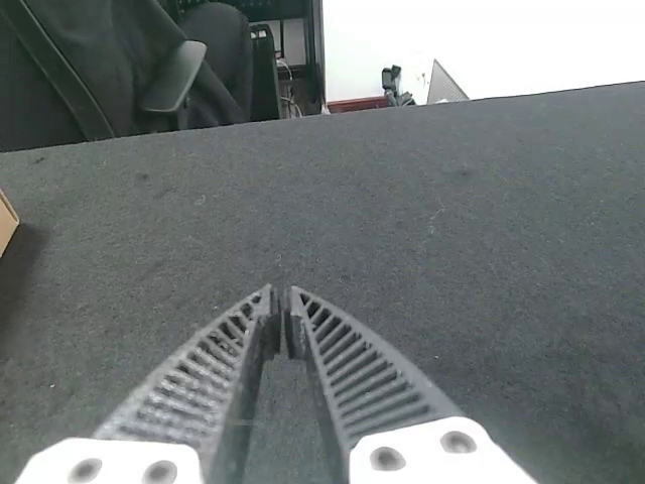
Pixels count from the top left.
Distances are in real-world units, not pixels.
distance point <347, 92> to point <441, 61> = 53.0 cm
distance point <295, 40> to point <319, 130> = 172.2 cm
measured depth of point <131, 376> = 23.7 cm
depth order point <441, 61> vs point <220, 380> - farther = point <441, 61>
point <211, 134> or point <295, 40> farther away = point <295, 40>
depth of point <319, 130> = 40.7 cm
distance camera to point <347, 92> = 192.8 cm
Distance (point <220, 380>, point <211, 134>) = 34.2 cm
